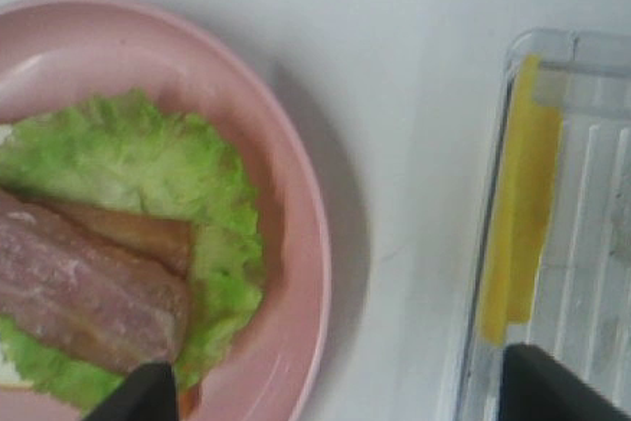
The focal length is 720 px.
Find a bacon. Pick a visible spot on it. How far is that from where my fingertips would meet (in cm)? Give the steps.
Where the fingertips would meet: at (325, 406), depth ≈ 12.0 cm
Bacon: at (98, 302), depth ≈ 26.5 cm
Ahead = object depth - fingertip depth = 26.5 - 12.0 = 14.5 cm
Right of the fingertips ≈ -8.3 cm
Down from the fingertips ≈ -0.1 cm
Distance = √(ahead² + right² + down²) = √(14.5² + (-8.3)² + (-0.1)²) = 16.7 cm
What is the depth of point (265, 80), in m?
0.292
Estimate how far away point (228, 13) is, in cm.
29.4
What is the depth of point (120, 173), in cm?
27.0
